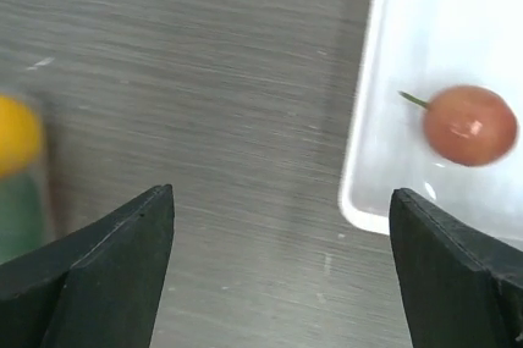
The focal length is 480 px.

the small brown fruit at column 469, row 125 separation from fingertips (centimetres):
22.2
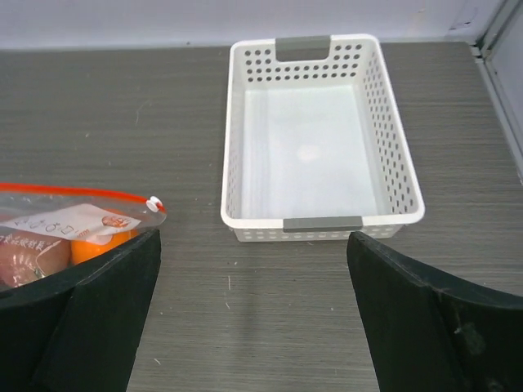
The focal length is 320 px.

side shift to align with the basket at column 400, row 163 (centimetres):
right: 16.6
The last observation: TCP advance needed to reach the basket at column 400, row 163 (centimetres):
18.3
